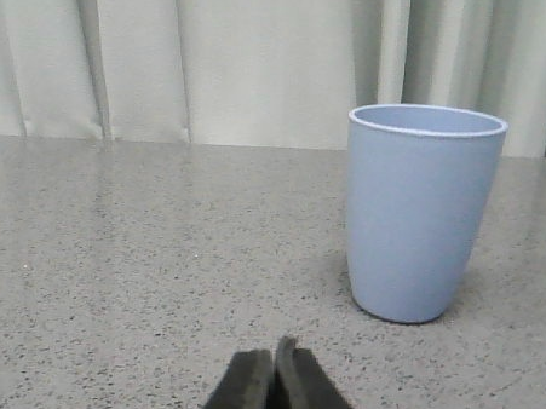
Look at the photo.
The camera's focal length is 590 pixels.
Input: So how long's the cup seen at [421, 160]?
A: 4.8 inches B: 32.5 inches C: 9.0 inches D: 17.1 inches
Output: A: 4.8 inches
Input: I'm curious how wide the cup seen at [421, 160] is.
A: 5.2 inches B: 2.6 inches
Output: B: 2.6 inches
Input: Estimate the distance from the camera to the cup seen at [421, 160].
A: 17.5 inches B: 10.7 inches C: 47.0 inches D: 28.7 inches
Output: B: 10.7 inches
